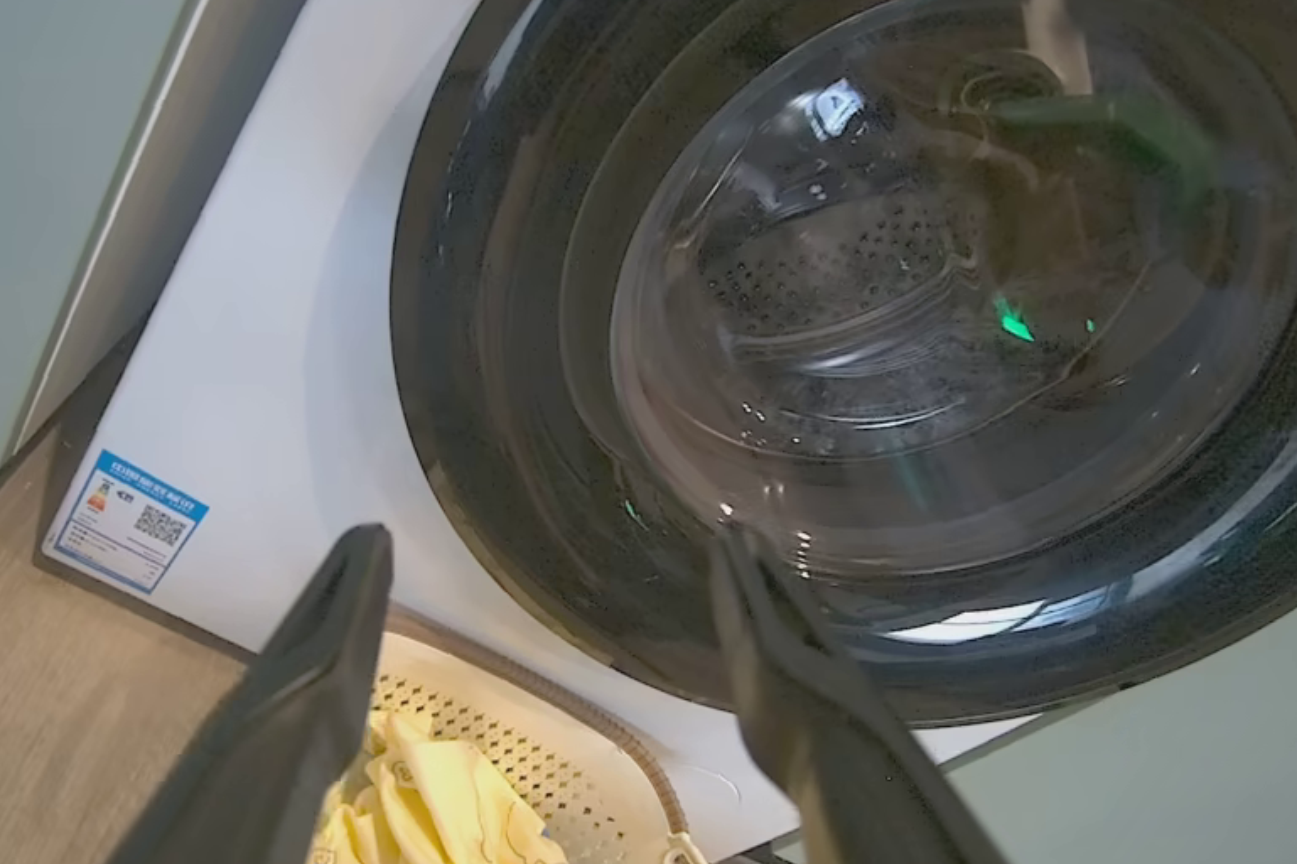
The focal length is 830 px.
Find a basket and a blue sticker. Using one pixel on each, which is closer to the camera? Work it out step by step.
Basket: pixel (575, 761), depth ≈ 57.8 cm
Blue sticker: pixel (132, 517), depth ≈ 50.4 cm
Comparison: 50.4 < 57.8
Closer to the camera: blue sticker
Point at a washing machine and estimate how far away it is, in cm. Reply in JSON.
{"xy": [965, 205], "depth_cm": 36.2}
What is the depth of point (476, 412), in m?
0.391
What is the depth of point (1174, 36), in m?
0.299
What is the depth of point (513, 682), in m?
0.549
